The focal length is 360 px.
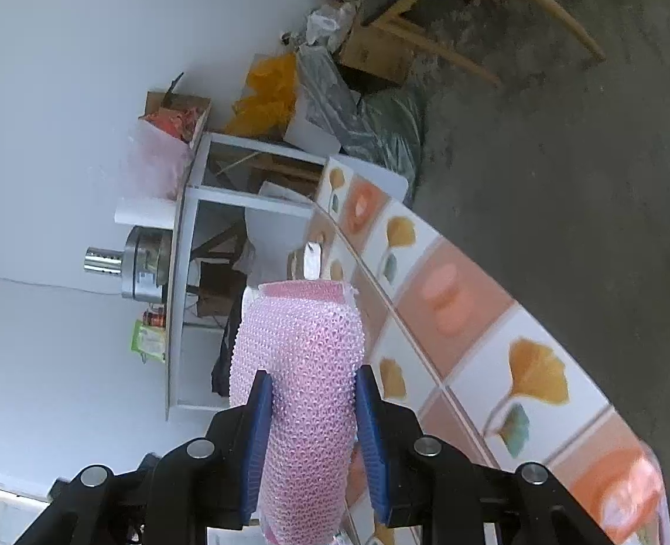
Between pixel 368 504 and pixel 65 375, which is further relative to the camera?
pixel 65 375

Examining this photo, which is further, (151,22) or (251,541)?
(251,541)

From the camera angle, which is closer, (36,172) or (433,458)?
(433,458)

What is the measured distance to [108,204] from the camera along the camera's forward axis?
6.763 ft

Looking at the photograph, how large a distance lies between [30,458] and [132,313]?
1.393 meters

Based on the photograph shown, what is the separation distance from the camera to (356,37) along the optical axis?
1.156 m

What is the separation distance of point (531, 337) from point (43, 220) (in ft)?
9.451

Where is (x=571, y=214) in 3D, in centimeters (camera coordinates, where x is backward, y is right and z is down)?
(-62.1, 48.7, -12.5)

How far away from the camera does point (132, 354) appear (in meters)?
2.191

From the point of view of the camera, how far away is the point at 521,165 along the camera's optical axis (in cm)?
75.7

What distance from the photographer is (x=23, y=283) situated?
220.7 centimetres

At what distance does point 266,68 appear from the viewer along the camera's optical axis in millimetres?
1539

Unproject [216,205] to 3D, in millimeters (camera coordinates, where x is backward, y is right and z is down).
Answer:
(-2311, -790, -454)

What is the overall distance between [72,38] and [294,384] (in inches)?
94.88

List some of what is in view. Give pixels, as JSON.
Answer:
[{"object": "pink foam net", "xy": [299, 404]}]

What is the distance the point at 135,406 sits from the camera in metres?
1.907

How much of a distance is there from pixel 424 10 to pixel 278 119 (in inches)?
33.79

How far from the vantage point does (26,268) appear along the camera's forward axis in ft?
6.991
